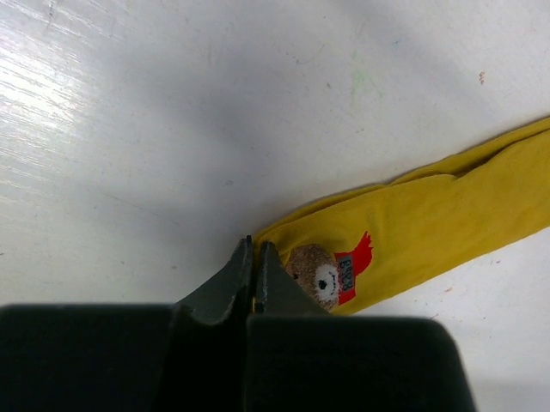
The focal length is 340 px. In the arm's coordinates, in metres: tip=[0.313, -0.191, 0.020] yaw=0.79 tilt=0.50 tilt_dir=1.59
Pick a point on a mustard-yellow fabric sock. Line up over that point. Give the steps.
Mustard-yellow fabric sock: pixel (394, 235)
Where the gripper would land: (253, 234)
Gap right in the image ≈ 0.073 m
Gap up in the image ≈ -0.010 m
Image right, in the arm's axes = (cos(yaw), sin(yaw)) = (cos(0.79), sin(0.79)) = (0.704, 0.710)
Image up, in the arm's axes = (-sin(yaw), cos(yaw)) = (-0.710, 0.704)
Move = gap right × image right + gap up × image up = 0.073 × (0.704, 0.710) + (-0.010) × (-0.710, 0.704) = (0.058, 0.045) m
Goal = tip + move = (0.313, -0.191) + (0.058, 0.045) = (0.371, -0.146) m
Distance to move = √(0.058² + 0.045²) = 0.073 m
Lined up before moving (within 0.02 m)? 0.073 ≥ 0.02, so no
